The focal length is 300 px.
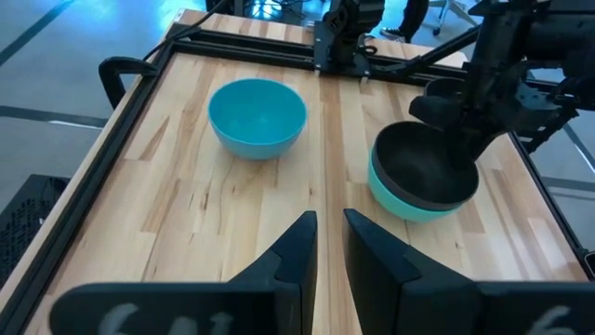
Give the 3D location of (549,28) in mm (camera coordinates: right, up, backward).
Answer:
(256, 146, -306)

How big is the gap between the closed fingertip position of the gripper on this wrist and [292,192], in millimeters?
360

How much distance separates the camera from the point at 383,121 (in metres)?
0.60

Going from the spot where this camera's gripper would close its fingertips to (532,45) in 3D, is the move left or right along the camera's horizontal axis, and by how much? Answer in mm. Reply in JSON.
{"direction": "right", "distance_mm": 241}

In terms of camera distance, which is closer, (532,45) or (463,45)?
(532,45)

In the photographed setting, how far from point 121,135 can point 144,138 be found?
33mm

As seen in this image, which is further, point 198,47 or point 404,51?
point 404,51

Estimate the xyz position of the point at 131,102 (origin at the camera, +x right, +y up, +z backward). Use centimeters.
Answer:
(-29.4, 11.8, -52.0)

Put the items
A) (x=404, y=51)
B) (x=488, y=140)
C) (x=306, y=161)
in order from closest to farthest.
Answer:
(x=488, y=140), (x=306, y=161), (x=404, y=51)

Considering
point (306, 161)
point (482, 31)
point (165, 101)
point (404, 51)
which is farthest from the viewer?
point (404, 51)

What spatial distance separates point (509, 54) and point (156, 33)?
2.46 m

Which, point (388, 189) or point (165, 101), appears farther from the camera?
point (165, 101)

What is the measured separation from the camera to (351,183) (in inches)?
19.46

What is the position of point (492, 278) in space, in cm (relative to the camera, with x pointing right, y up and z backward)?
(27.4, -15.4, -42.5)

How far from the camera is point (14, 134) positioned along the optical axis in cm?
149.5

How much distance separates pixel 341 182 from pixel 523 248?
0.981 feet

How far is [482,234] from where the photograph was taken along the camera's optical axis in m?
0.47

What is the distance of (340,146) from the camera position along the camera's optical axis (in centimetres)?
54.4

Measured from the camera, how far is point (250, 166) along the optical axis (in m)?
0.49

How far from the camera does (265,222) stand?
1.409ft

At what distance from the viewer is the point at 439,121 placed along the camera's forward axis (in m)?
0.37

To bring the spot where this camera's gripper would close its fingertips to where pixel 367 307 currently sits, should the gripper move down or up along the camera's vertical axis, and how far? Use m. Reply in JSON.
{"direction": "down", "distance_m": 0.017}

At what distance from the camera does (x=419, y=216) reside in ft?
1.35

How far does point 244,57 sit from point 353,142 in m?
0.31

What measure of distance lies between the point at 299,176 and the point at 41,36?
2.49 metres

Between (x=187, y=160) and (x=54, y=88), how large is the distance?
182.6 centimetres

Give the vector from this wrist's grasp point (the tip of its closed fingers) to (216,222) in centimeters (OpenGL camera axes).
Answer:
(-12.7, -5.3, -30.9)
